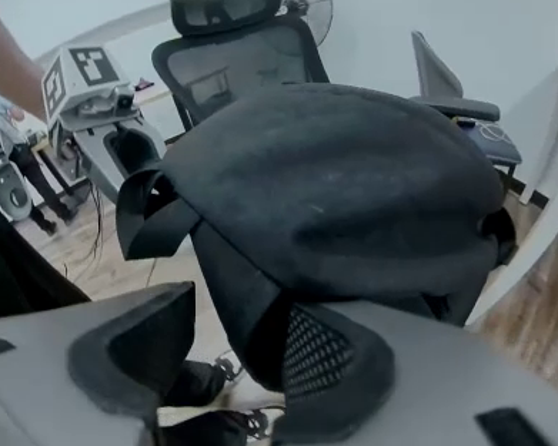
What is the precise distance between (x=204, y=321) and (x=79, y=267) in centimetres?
105.0

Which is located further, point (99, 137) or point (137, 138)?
point (137, 138)

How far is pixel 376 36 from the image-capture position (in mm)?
1173

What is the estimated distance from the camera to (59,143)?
5.79 inches

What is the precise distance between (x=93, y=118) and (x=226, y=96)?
39.2cm

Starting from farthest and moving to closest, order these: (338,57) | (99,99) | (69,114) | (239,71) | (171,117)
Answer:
(171,117)
(338,57)
(239,71)
(99,99)
(69,114)

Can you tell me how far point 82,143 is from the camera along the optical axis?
0.147 metres

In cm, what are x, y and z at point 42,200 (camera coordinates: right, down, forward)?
(-257.1, -11.7, 151.3)

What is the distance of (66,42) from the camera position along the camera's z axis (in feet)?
2.963

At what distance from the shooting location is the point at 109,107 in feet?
0.550

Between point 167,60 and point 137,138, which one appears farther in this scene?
point 167,60

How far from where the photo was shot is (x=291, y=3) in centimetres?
113.7

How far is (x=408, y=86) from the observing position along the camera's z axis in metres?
1.254

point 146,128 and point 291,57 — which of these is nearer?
point 146,128

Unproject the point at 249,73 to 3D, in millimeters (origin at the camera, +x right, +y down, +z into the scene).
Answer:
(-70, -408, 496)

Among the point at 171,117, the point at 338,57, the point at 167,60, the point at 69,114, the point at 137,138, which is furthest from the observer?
the point at 171,117

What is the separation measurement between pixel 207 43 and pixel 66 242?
6.172 feet

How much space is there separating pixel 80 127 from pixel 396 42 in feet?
5.868

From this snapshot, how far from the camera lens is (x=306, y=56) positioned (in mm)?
558

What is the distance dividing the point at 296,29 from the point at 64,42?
222.3 cm

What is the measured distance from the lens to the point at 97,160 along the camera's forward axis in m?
0.156

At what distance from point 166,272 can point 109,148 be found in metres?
1.064

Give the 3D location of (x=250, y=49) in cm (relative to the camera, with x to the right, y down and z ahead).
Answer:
(-6.5, -49.6, 49.1)
